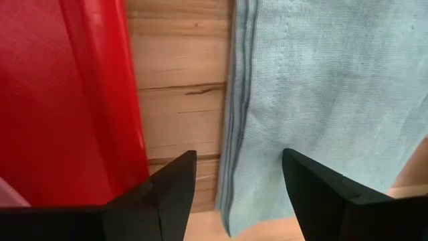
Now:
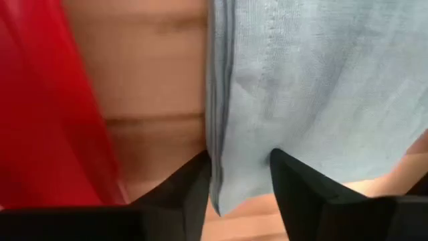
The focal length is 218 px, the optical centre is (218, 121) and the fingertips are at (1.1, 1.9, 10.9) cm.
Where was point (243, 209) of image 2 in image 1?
[253, 234]
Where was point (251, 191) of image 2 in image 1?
[261, 215]
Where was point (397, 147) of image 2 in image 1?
[389, 174]
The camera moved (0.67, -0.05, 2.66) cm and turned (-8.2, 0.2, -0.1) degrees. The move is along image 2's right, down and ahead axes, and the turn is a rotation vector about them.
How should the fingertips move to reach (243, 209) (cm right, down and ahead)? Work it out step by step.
Match in image 1: (253, 234)
Lens distortion: small, but the parallax is too slight for a reliable depth
Depth by eye ≈ 13.9 cm
Right of the camera = (x - centre x) × depth / focal length = (243 - 218) × 13.9 / 218 = 1.6 cm
Down from the camera = (y - centre y) × depth / focal length = (209 - 121) × 13.9 / 218 = 5.6 cm
From the fingertips = (right, down, depth) - fingertips = (1.6, 5.6, 13.9) - (1.1, 1.9, 10.9) = (0.5, 3.7, 3.0) cm
Would the fingertips close on that exact spot? no
